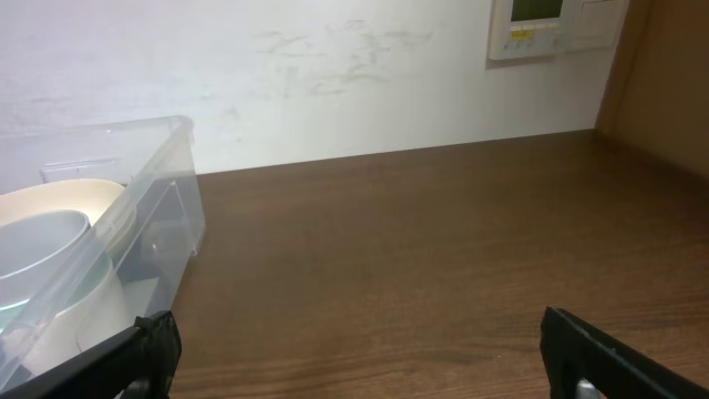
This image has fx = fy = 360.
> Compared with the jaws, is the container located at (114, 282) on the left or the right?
From what I can see, left.
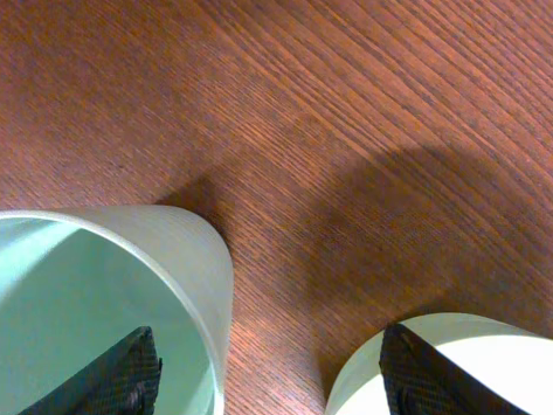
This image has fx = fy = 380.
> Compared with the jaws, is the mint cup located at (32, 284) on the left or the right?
From what I can see, left.
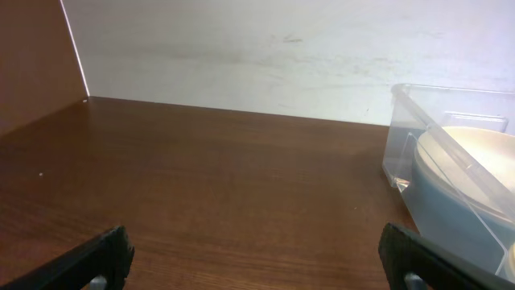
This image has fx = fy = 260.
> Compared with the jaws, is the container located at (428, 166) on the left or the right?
From what I can see, right.
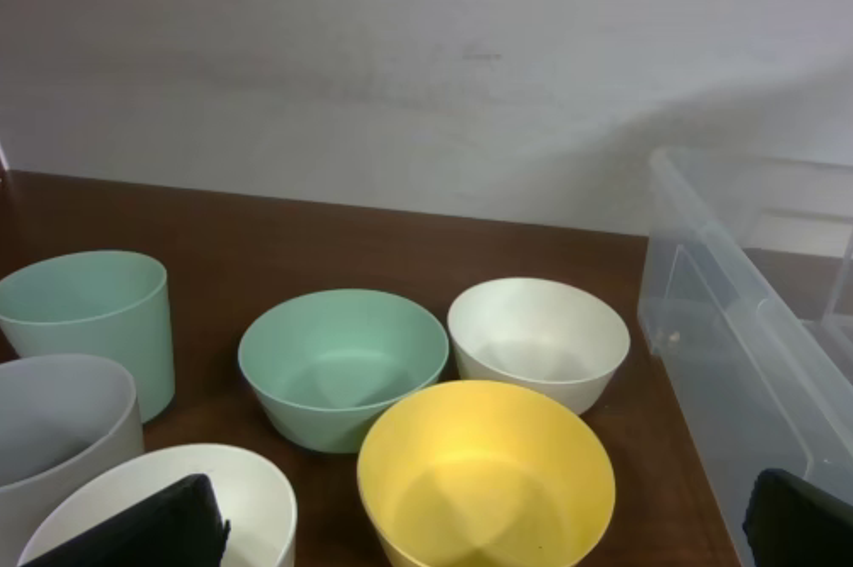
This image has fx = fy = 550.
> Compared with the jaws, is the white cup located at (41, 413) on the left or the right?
From what I can see, left.
